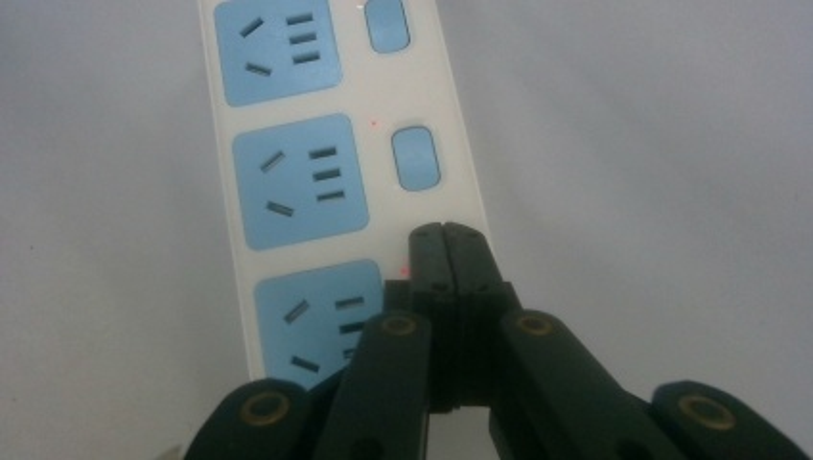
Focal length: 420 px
The blue switch at 413,144 less wide than 0.9 inches?
[A] Yes
[B] No
A
How far are the blue switch at 413,144 and the power strip at 346,154 from each other? I need it in inches.
0.7 inches
How long is the blue switch at 413,144, measured along its longest visible side?
[A] 1.5 inches
[B] 3.3 inches
[C] 0.7 inches
[D] 7.0 inches
C
